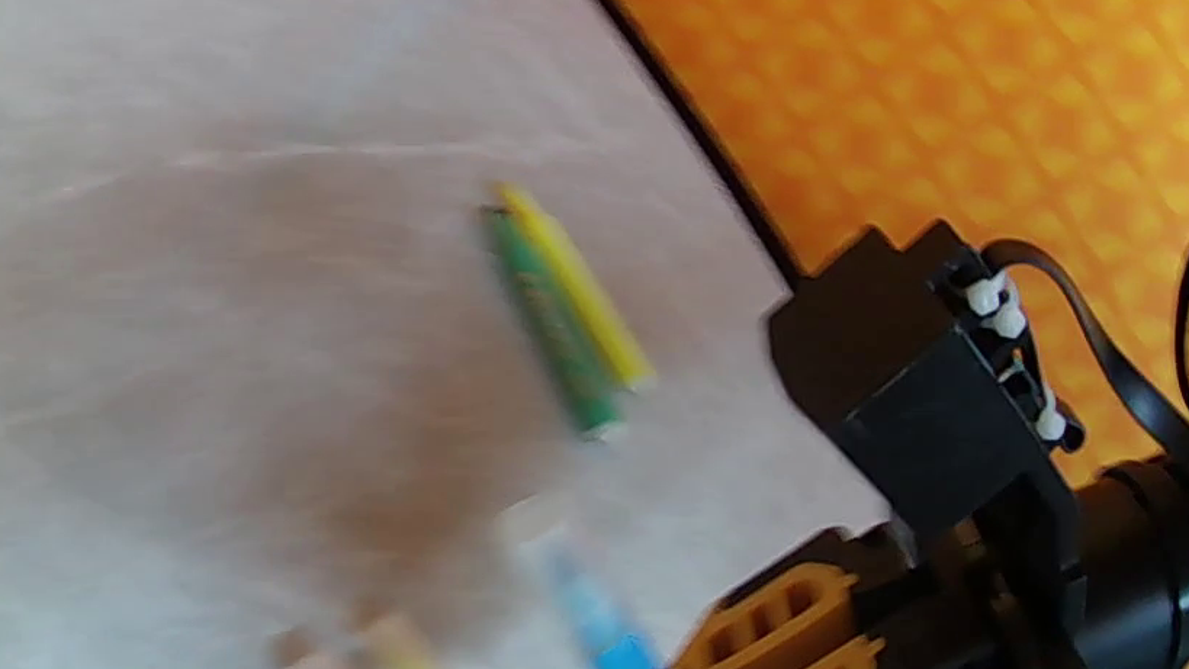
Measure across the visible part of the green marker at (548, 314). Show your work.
Physical size ≈ 12.0 cm
Opposite edges: (496, 207), (608, 435)
Apparent size = √((608 − 496)² + (435 − 207)²) = 254 px
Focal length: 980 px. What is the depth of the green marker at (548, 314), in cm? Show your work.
Distance from the camera = focal length × physical size ÷ apparent size = 980 × 12.0 ÷ 254 = 46.3 cm
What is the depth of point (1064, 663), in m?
0.174
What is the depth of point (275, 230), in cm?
36.5
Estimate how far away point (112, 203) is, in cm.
31.7
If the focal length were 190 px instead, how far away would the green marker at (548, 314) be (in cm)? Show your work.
Distance from the camera = focal length × physical size ÷ apparent size = 190 × 12.0 ÷ 254 = 9.0 cm
